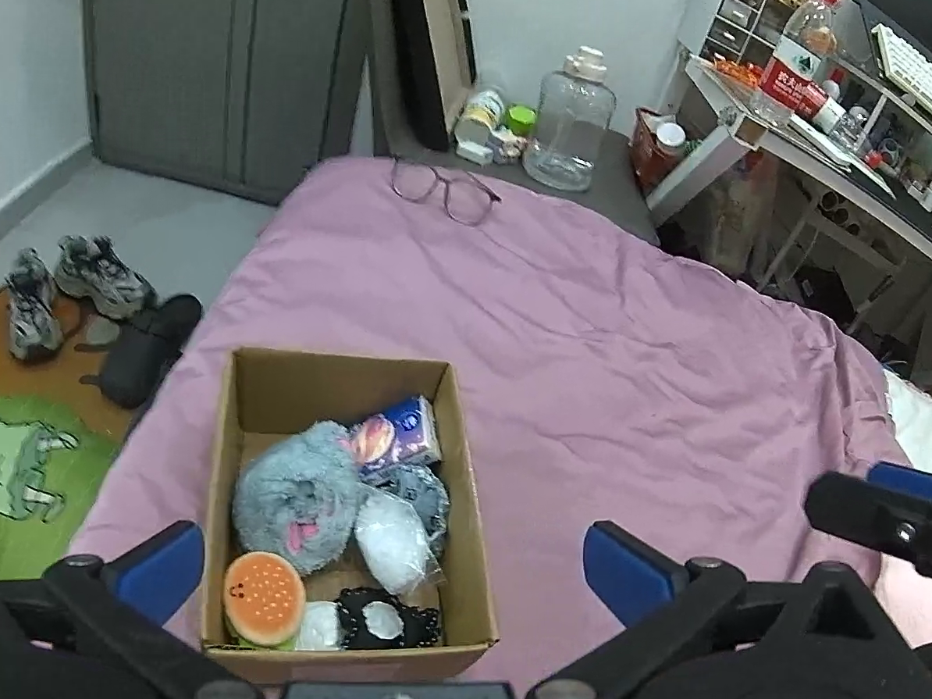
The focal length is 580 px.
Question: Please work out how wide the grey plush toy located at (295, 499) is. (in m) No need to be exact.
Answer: 0.09

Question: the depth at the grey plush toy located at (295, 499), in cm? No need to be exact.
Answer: 36

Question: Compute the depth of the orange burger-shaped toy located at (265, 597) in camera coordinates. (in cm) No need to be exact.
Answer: 32

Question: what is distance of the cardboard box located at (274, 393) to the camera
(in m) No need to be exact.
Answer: 0.42

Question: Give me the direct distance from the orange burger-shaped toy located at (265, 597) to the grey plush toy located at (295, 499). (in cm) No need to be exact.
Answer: 7

